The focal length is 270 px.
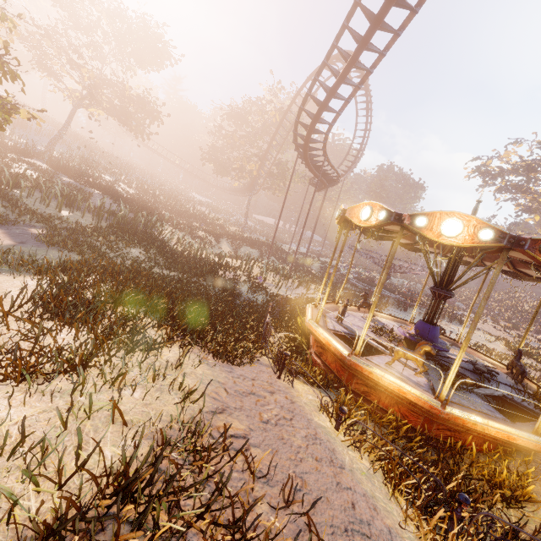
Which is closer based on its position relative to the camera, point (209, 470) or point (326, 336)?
point (209, 470)

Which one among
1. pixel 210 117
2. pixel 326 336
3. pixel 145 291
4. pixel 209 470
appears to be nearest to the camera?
pixel 209 470

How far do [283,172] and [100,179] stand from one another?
21222mm

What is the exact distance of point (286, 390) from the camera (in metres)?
6.11

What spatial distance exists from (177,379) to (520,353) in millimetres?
10637

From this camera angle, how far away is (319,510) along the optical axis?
3.16 m

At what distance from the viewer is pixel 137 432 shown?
2979mm

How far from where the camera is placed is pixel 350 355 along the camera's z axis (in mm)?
6789

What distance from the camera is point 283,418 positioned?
185 inches

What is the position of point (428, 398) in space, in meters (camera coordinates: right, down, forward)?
(3.28, 2.65, 5.60)

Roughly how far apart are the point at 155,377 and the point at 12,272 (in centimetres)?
475

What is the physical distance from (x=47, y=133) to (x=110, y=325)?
38640 millimetres

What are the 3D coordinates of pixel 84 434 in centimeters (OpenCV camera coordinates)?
(-201, 177, 291)

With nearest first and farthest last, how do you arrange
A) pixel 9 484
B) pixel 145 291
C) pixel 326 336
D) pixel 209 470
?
pixel 9 484, pixel 209 470, pixel 145 291, pixel 326 336

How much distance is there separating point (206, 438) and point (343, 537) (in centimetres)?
188

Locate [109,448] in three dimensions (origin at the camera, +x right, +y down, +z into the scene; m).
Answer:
(-1.71, 1.89, 2.87)

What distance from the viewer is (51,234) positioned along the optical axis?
949 cm

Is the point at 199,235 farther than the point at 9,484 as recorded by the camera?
Yes

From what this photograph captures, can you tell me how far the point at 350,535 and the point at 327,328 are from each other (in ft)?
19.4

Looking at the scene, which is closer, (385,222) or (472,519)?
(472,519)

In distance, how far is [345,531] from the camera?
9.89 ft

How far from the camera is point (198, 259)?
15.1 meters

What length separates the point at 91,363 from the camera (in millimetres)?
4008
